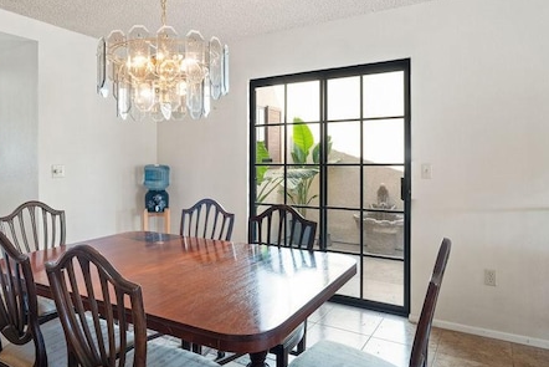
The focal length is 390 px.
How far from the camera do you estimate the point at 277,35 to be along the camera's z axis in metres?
3.76

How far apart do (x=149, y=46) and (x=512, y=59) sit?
2.51 m

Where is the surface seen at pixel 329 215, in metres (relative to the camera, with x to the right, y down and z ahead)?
(0.50, 0.29, 3.66)

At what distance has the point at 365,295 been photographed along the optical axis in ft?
11.7

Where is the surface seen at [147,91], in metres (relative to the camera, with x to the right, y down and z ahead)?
(-0.70, -0.51, 2.06)

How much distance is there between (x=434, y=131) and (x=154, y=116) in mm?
2148

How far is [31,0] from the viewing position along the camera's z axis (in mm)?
2832

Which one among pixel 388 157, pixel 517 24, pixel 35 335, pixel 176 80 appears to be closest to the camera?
pixel 35 335

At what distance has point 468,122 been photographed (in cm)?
303

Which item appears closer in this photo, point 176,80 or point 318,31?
point 176,80

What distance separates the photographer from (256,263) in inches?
81.5

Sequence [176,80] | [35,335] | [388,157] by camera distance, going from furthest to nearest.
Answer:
[388,157] > [176,80] > [35,335]

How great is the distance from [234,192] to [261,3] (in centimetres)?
186

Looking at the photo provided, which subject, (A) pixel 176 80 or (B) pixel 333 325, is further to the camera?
(B) pixel 333 325

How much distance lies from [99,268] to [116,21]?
2925mm

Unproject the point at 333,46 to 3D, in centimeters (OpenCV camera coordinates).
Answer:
(52, -124, 350)

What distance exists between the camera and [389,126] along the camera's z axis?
3384mm

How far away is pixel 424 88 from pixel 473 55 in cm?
40

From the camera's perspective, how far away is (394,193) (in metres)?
3.39

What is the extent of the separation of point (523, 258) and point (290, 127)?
2.12m

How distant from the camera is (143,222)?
170 inches

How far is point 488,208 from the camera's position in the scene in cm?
300

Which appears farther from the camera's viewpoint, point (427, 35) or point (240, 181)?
point (240, 181)
